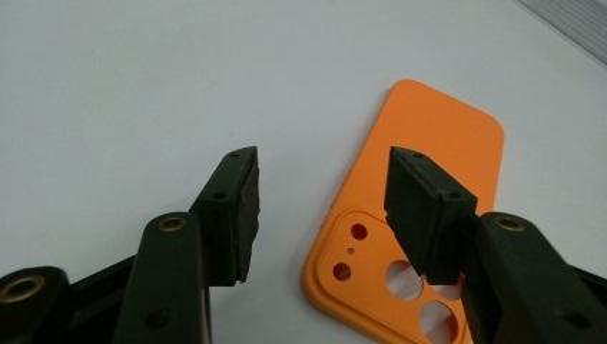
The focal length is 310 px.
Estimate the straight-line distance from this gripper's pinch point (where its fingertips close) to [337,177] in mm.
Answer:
56

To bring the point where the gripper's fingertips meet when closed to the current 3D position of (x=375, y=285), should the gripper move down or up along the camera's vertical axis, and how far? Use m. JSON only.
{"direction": "down", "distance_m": 0.041}

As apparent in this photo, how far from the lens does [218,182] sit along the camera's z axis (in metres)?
0.084

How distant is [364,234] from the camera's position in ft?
0.465

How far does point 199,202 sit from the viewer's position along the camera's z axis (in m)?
0.076

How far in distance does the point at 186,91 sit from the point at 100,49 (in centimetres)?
6.1

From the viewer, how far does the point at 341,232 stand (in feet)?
0.451

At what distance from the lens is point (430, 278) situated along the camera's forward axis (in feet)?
0.269

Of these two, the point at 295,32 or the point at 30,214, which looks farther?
the point at 295,32

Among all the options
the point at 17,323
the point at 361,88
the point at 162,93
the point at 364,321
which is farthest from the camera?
the point at 361,88

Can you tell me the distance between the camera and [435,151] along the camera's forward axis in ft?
0.568

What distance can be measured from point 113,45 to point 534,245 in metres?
0.228

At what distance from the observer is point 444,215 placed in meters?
0.075

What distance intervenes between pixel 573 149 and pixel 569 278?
0.208 meters

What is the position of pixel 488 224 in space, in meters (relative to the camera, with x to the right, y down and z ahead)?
(0.042, 0.012, 0.070)

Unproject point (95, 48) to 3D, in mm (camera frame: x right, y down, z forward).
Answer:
(-126, -75, 187)

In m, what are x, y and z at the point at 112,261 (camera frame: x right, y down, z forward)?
(-0.080, 0.038, 0.129)

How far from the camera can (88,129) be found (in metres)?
0.158

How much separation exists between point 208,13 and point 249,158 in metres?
0.169

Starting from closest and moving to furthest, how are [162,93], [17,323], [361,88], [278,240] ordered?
[17,323] → [278,240] → [162,93] → [361,88]

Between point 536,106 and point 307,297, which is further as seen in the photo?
point 536,106

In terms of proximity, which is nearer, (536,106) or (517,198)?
(517,198)

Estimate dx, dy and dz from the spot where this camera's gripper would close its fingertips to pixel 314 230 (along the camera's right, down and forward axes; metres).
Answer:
(-0.005, 0.022, 0.038)

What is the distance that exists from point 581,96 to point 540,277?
0.265 meters

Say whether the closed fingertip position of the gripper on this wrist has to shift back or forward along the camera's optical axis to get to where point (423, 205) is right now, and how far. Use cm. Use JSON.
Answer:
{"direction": "back", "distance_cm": 3.0}

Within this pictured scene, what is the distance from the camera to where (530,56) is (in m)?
0.256
